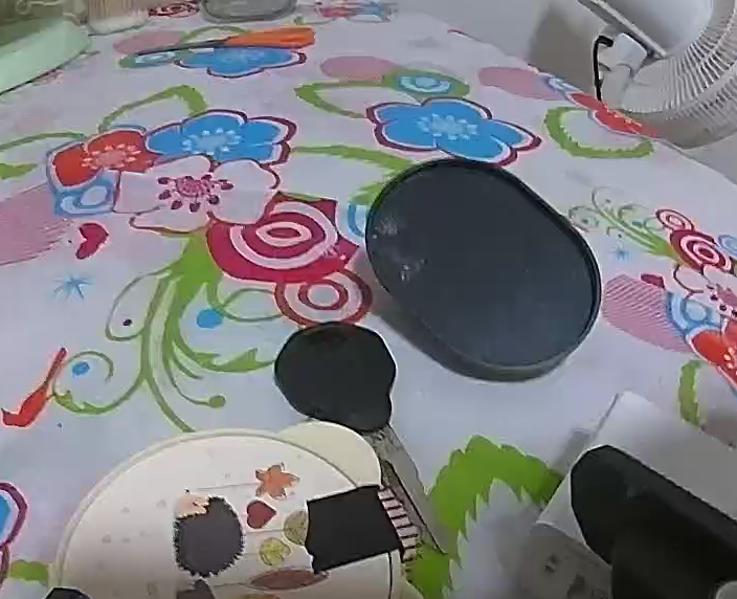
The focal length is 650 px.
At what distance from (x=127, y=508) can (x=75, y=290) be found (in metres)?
0.10

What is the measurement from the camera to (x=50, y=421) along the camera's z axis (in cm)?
15.8

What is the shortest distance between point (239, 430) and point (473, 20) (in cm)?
72.7

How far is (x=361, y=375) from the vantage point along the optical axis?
171 mm

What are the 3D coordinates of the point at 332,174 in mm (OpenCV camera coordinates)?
(-15, -52, 266)

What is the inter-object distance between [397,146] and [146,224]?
0.12 metres

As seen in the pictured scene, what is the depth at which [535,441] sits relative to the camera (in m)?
0.16

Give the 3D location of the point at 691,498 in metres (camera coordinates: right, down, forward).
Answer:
(0.045, 0.026, 0.078)

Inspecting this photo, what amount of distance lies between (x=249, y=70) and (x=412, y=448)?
11.76 inches

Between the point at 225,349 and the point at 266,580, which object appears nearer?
the point at 266,580

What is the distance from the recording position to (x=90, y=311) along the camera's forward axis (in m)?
0.20

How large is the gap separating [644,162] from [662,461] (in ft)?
0.71

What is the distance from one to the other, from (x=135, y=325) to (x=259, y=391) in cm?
5.0

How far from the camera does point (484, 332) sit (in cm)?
17.4

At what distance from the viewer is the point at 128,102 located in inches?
13.58

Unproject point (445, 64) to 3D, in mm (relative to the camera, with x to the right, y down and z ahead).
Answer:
(49, -154, 398)

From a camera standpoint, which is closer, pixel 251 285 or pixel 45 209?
pixel 251 285

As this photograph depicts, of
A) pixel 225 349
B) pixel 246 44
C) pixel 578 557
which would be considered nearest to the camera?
pixel 578 557

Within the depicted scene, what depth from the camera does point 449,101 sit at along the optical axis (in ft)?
1.12

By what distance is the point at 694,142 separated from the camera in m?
0.67

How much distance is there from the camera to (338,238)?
0.745 feet

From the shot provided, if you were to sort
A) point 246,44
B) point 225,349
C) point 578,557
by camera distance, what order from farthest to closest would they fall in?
point 246,44 > point 225,349 > point 578,557

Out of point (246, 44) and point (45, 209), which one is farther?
point (246, 44)
